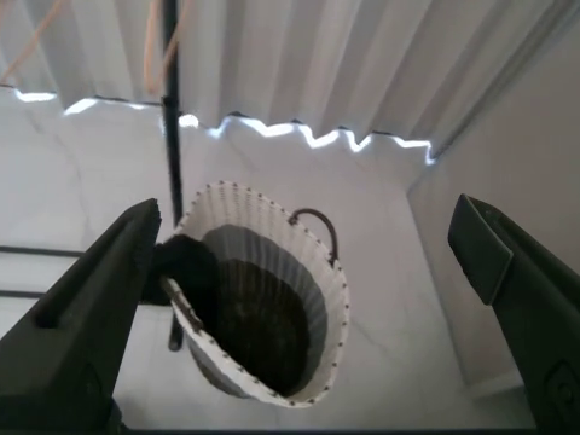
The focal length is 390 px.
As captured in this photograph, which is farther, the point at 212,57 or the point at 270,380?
the point at 212,57

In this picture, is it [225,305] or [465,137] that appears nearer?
[225,305]

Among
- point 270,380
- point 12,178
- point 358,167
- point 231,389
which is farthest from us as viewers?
point 358,167

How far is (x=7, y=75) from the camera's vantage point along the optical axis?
4.700ft

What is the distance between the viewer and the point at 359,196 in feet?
5.20

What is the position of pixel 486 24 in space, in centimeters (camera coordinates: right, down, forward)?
(64.2, -63.1, 128.9)

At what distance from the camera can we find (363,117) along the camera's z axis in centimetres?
164.8

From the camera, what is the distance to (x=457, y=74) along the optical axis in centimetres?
146.1

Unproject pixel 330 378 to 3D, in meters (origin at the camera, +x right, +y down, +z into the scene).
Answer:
(0.076, 0.302, 0.735)

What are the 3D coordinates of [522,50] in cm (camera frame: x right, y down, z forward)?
(79.9, -57.5, 135.7)

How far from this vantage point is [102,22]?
1274mm

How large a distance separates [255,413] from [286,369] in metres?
0.15

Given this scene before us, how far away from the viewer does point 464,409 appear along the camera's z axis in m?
1.20

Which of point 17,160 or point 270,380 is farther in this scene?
point 17,160

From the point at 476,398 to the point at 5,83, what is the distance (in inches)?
79.74

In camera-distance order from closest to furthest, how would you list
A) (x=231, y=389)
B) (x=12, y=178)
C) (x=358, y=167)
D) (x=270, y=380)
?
(x=231, y=389), (x=270, y=380), (x=12, y=178), (x=358, y=167)

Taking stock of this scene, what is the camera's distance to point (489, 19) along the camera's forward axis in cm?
127.3

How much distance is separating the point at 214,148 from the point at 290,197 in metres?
0.37

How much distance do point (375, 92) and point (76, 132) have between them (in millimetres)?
1164

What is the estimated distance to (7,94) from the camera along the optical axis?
4.907 feet

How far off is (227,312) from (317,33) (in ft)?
3.15

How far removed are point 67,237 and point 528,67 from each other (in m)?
1.55

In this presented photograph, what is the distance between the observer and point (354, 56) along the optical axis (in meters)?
1.39
